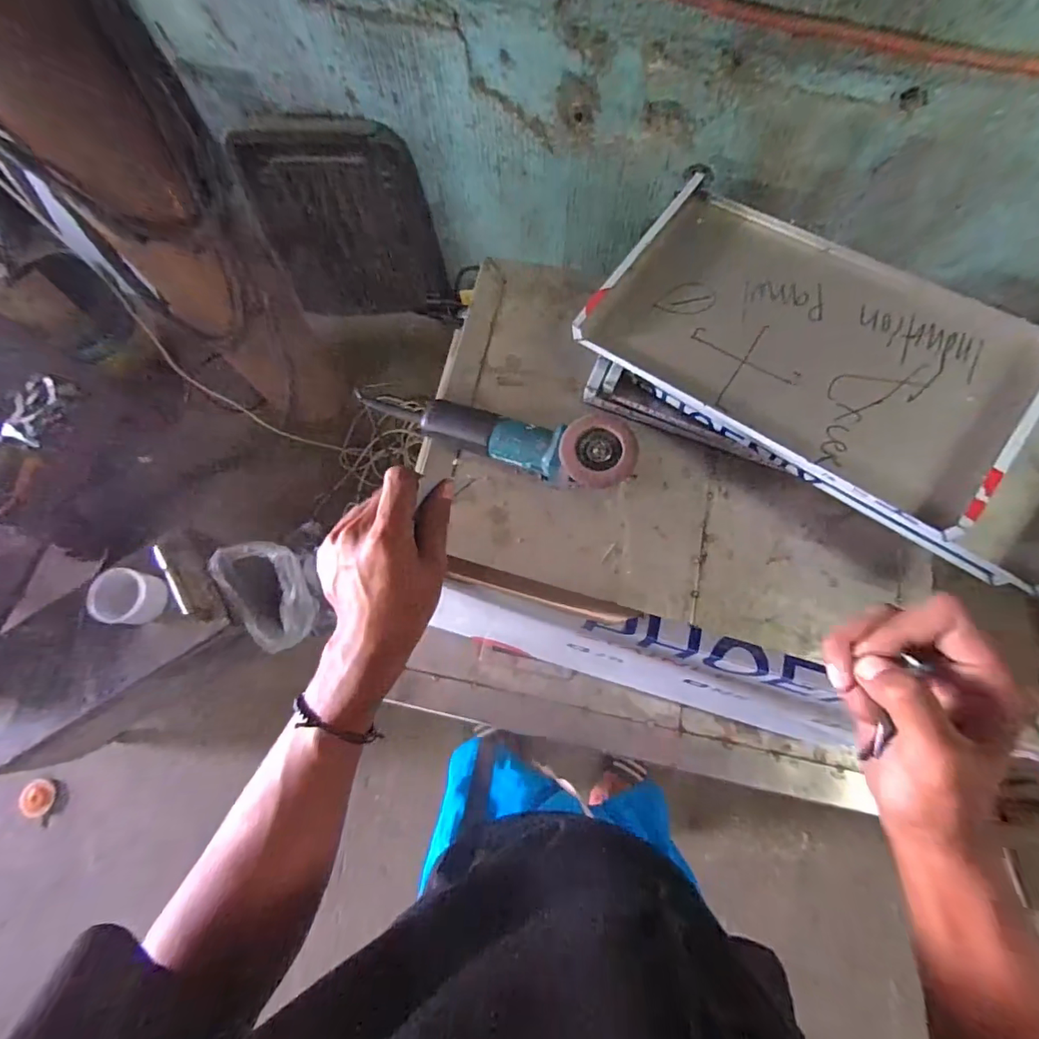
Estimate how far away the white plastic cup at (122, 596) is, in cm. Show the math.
Opposite edges: (85, 596), (169, 596)
Actual span ≈ 18.1 cm
Span in pixels = 169 − 85 = 84 px
Focal length ≈ 490 px
Distance = focal length × actual span ÷ span in pixels = 490 × 18.1 ÷ 84 = 105.6 cm
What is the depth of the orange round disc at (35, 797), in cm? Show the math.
Opposite edges: (38, 778), (38, 820)
Actual span ≈ 11.1 cm
Span in pixels = 820 − 778 = 42 px
Distance = focal length × actual span ÷ span in pixels = 490 × 11.1 ÷ 42 = 129.5 cm
